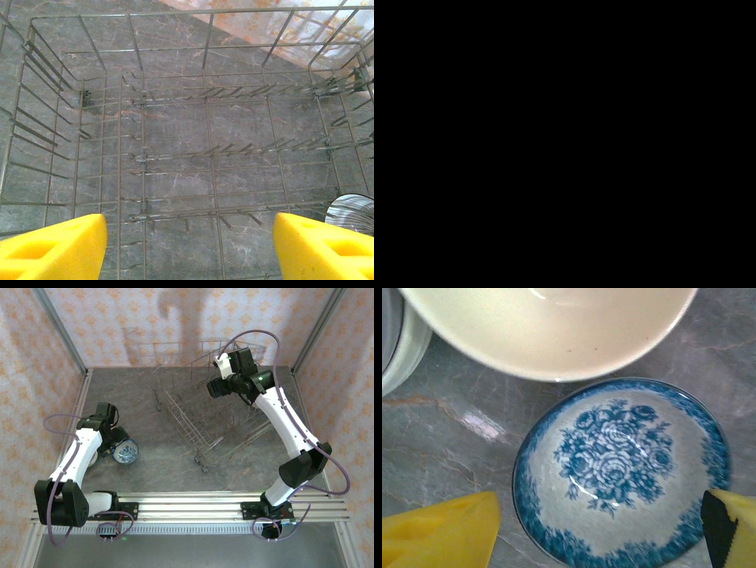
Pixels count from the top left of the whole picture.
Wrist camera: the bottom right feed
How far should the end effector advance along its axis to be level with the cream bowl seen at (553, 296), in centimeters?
9.0 cm.

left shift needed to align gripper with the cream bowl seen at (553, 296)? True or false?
true

